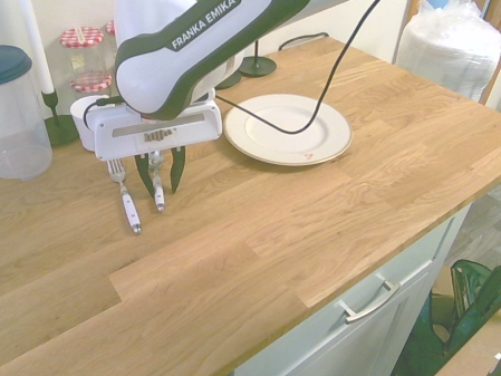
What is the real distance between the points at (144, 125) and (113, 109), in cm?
5.1
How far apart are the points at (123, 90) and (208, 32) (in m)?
0.13
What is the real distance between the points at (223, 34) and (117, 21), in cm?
21.1
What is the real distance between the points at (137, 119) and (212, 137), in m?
0.13
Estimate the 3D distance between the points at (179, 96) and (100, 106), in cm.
20.7
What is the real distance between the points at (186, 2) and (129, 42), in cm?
11.0
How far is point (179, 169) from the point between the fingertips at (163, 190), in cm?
5.5
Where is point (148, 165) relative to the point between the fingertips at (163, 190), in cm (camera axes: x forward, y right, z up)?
-5.0, -1.8, 4.4
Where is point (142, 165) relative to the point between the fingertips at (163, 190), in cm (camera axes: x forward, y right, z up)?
-5.4, -2.8, 4.4
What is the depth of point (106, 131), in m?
0.64
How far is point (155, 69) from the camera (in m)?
0.45
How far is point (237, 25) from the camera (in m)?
0.40
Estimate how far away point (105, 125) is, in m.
0.63
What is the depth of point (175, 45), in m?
0.43
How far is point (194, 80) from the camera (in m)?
0.45
